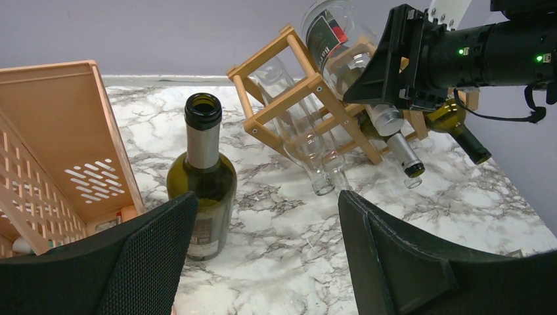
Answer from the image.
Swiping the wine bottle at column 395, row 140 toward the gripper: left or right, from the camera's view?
Left.
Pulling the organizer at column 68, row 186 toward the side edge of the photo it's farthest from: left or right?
Right.
